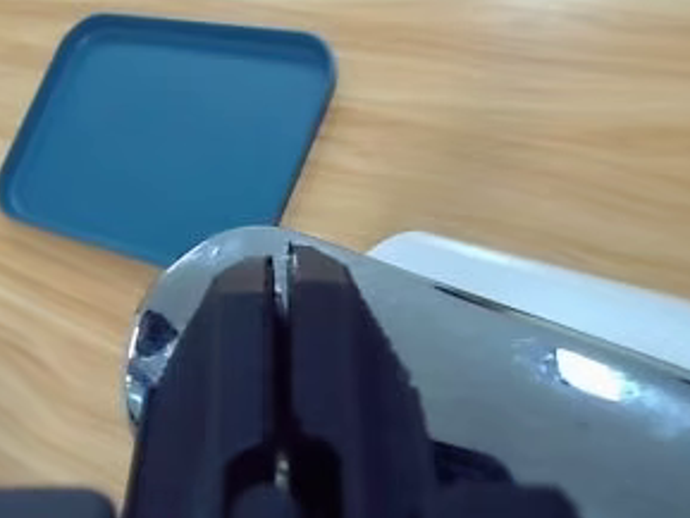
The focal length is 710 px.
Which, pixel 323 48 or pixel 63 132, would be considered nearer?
pixel 323 48

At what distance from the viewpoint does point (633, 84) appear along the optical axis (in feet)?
1.239

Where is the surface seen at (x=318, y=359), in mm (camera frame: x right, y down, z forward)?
(-3, 12, 85)

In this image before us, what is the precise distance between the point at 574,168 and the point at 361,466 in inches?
12.84

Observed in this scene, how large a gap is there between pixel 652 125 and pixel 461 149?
3.54 inches

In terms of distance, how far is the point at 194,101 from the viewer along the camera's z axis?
1.528 ft

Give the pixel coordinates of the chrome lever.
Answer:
(674,435)

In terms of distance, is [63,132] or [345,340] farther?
[63,132]

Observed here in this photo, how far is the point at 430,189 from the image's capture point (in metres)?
0.392

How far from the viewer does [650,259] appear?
1.131ft

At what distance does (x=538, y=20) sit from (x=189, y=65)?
8.57 inches

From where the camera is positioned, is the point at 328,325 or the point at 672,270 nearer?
the point at 328,325

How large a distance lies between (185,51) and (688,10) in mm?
295

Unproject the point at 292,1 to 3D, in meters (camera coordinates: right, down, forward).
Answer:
(-0.035, -0.164, 0.470)

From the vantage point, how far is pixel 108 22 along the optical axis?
515 millimetres

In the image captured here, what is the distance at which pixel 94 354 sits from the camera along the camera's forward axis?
424 mm

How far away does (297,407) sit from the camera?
7.9cm

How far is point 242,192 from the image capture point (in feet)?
1.410
